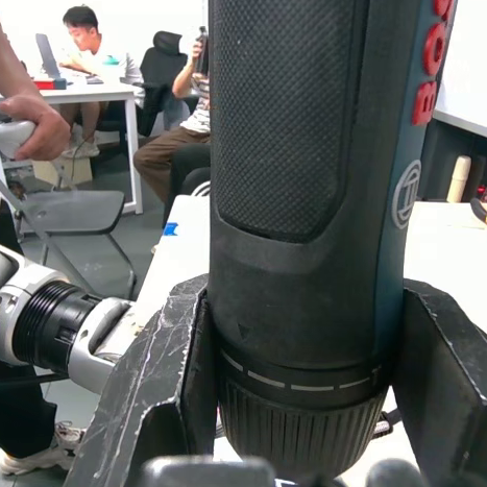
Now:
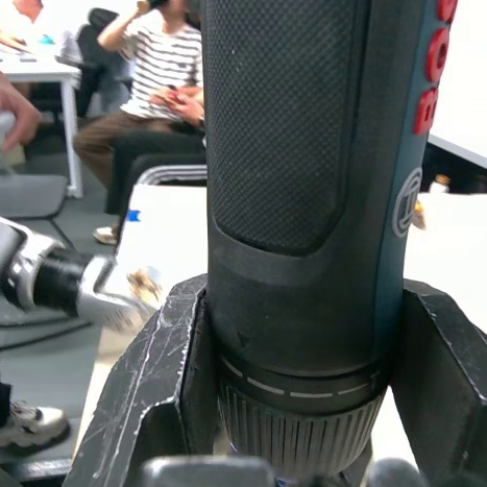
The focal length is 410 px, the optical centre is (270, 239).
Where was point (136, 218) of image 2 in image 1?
[172, 231]
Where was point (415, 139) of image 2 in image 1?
on the gripper
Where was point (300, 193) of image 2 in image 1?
moved
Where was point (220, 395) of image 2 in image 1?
on the gripper
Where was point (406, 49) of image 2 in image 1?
on the gripper
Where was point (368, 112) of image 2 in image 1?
on the gripper
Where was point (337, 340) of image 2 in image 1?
on the gripper
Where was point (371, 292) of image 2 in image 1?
on the gripper
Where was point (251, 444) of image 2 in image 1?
on the gripper
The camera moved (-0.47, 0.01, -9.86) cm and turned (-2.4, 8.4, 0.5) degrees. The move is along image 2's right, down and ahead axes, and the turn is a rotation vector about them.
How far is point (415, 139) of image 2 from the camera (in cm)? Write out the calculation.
Same point in image 1: it moves with the camera, so can't triangulate
Depth ~ 6.0 cm
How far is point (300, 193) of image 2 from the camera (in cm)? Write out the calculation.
Same point in image 1: it moved, so can't triangulate
Depth ~ 5.9 cm
